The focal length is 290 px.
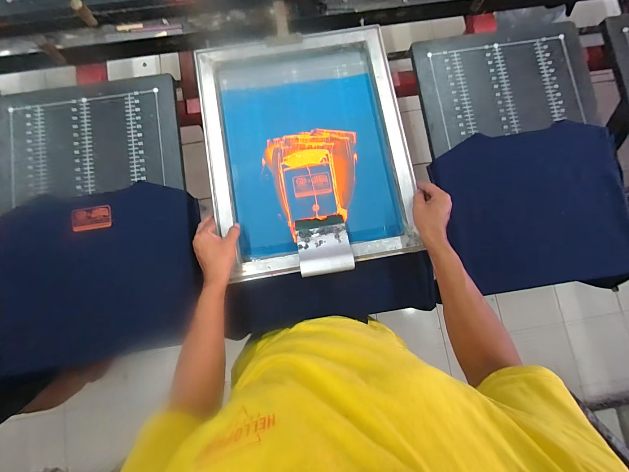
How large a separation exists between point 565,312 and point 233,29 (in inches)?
68.08

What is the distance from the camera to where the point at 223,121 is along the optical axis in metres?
0.625

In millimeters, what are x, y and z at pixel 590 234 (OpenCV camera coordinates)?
(625, -3, 653)

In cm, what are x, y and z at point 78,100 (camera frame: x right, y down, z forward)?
(-51.7, -29.7, 63.3)

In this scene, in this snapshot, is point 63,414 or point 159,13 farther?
point 63,414

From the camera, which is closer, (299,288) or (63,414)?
(299,288)

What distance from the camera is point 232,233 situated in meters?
0.560

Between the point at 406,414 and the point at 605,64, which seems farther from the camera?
the point at 605,64

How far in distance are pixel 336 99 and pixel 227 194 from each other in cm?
32.9

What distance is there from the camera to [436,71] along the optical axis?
66.2cm

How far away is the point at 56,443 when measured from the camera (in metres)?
1.235

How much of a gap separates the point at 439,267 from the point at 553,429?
0.271 m

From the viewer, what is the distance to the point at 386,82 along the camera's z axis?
621mm

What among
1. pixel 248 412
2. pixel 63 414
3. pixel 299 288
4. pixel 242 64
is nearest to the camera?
pixel 248 412

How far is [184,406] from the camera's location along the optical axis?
42.7 cm

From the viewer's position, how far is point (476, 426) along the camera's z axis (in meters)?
0.250

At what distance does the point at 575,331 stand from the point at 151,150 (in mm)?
1827

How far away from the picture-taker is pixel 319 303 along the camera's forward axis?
570 mm

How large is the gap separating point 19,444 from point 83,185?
1.391 m

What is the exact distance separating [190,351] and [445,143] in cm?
64.9

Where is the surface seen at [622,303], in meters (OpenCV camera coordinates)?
(1.426, 0.310, 1.335)

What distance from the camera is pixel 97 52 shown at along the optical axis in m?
0.660

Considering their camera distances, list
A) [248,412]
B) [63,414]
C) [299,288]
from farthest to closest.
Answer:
[63,414], [299,288], [248,412]
